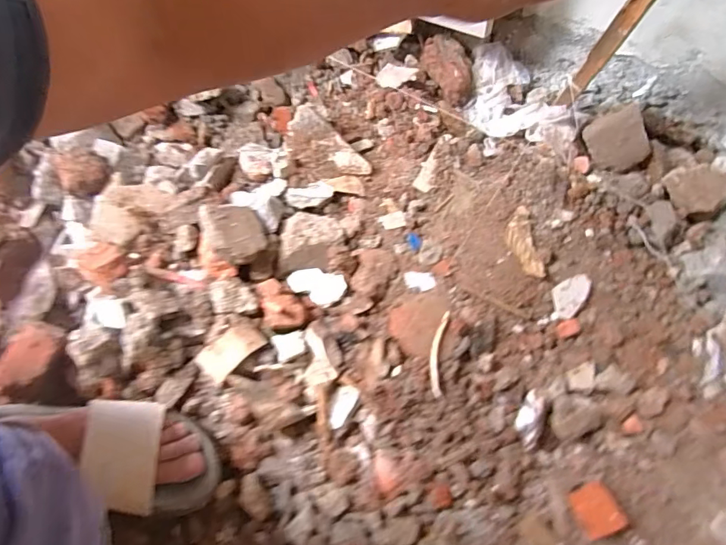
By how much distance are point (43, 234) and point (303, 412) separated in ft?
1.400

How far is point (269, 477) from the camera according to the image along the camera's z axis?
0.548 m

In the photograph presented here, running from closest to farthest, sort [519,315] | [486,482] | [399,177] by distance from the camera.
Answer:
[486,482], [519,315], [399,177]

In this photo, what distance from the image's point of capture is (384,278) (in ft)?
2.042

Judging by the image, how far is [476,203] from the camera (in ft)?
2.217

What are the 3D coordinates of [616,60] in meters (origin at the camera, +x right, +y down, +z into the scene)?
(0.385, -0.321, 0.706)

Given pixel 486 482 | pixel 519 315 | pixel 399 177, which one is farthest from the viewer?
pixel 399 177

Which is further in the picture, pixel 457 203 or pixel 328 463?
pixel 457 203

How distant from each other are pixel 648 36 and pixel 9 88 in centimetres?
76.5

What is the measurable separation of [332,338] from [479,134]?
39.8 centimetres

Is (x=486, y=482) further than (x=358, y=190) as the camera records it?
No

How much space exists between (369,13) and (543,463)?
0.526 m

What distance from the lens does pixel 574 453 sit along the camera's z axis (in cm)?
56.6

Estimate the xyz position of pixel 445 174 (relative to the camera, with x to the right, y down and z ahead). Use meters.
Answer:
(0.123, -0.147, 0.694)

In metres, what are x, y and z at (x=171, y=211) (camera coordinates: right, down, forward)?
(-0.254, -0.081, 0.618)

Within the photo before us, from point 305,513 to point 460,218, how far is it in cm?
43.1

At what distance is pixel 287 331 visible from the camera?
0.588 m

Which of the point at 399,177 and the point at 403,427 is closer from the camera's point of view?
the point at 403,427

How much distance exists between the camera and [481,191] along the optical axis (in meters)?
0.682

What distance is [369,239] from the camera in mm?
646

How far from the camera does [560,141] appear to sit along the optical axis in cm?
69.7

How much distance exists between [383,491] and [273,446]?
139 mm

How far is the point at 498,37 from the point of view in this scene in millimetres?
784
